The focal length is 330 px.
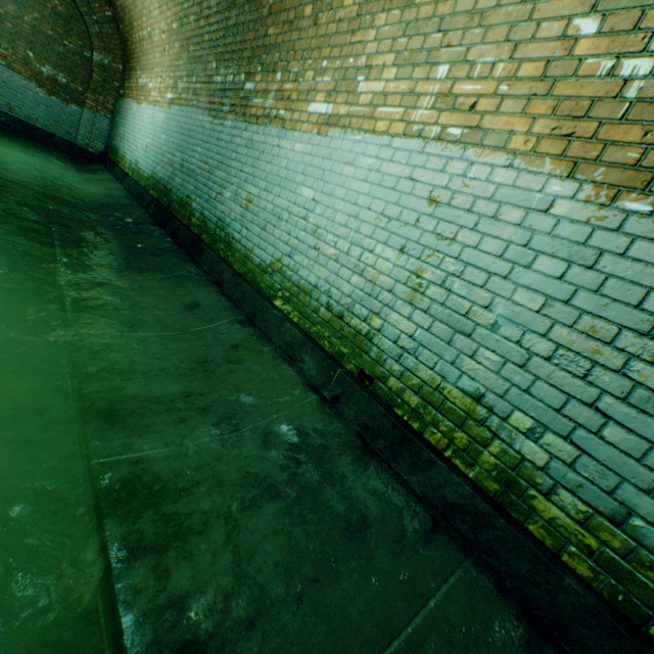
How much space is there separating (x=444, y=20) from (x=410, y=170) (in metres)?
0.97

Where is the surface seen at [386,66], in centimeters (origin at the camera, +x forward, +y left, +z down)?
(252, -46, -200)

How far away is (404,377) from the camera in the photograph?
83.3 inches

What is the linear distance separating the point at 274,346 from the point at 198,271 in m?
1.74

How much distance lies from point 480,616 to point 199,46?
7407mm

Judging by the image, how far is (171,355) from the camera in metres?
2.53

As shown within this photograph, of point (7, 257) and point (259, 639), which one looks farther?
point (7, 257)

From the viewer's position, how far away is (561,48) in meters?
1.69

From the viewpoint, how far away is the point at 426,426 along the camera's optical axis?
6.47 ft

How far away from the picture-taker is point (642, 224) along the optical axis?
1.42 meters

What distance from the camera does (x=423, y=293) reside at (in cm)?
210

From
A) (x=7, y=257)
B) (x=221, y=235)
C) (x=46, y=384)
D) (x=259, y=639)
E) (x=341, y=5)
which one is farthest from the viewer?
(x=221, y=235)

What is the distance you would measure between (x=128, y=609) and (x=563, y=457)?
6.04ft

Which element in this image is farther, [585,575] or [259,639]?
[585,575]

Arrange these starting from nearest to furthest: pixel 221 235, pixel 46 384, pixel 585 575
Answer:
pixel 585 575
pixel 46 384
pixel 221 235

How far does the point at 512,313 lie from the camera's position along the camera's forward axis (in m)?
1.73

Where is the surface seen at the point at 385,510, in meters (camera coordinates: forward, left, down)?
(1.71, -0.31, 0.96)

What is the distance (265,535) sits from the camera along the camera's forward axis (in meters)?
1.51

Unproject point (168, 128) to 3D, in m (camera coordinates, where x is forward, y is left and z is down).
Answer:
(6.16, 2.99, -3.74)

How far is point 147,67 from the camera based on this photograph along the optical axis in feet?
24.9

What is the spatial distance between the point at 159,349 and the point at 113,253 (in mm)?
2236

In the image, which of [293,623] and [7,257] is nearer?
[293,623]

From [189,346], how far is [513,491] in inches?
94.8
